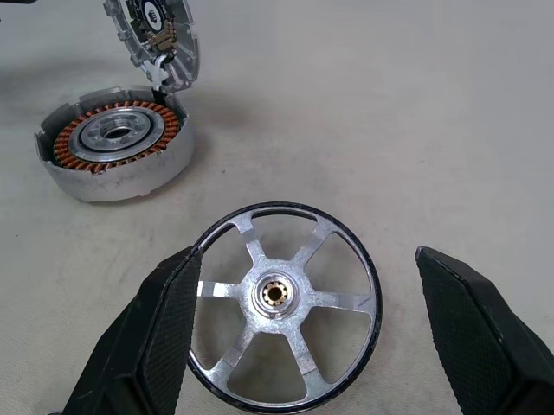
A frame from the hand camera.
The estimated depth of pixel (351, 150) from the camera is 23 cm.
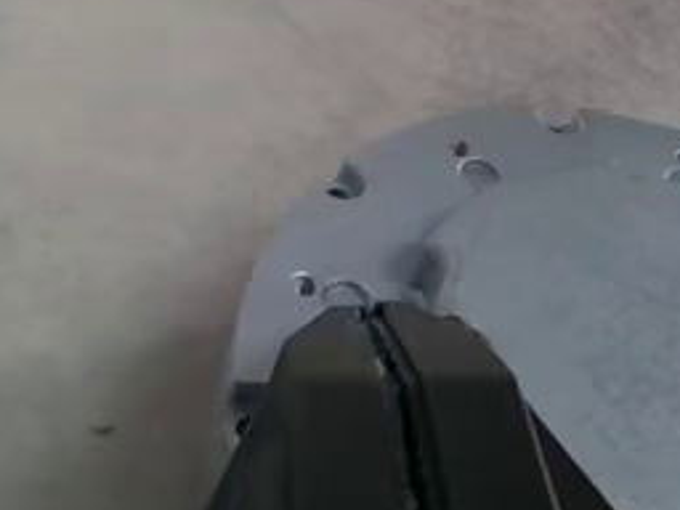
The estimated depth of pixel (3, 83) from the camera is 17 cm.
